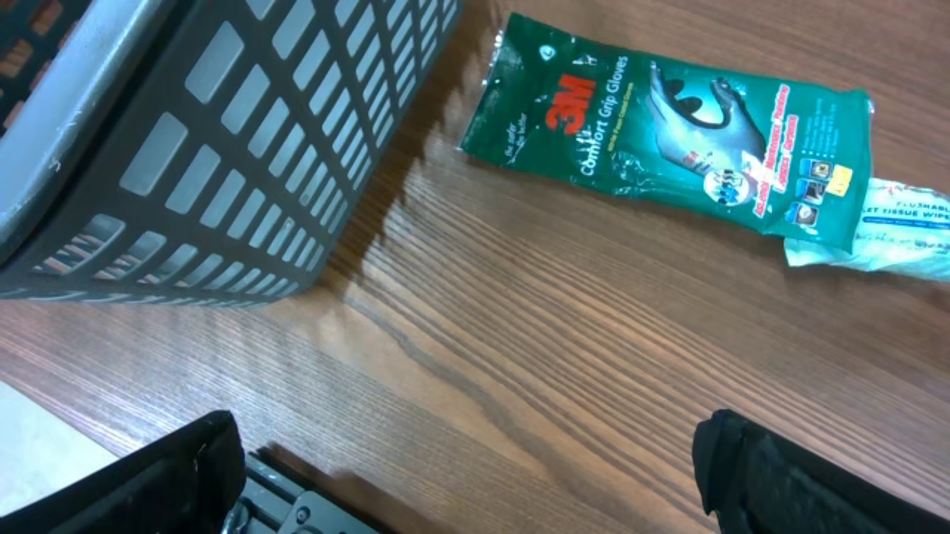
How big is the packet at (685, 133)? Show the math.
True span: about 29.7 cm
Edges: (486, 89), (868, 174)
Span in the image = sqrt((868 - 486)^2 + (174 - 89)^2) = 391 px
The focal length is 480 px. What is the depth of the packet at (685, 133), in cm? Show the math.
Distance = focal length * true span / span in the image = 480 * 29.7 / 391 = 36.5 cm
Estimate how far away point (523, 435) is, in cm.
35.7
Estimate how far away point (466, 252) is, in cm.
38.7
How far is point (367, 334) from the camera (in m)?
0.375
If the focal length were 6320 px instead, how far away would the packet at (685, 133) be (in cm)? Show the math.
Distance = focal length * true span / span in the image = 6320 * 29.7 / 391 = 480.1 cm
